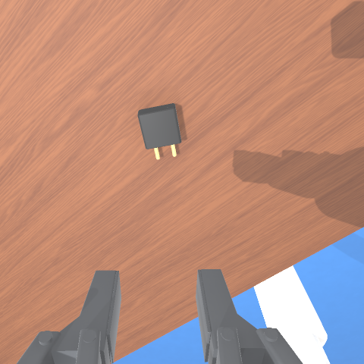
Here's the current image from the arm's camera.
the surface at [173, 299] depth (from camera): 19.0 inches
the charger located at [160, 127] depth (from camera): 12.4 inches
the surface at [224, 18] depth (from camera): 11.2 inches
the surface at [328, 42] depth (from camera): 11.9 inches
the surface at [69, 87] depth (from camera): 12.0 inches
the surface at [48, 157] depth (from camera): 13.5 inches
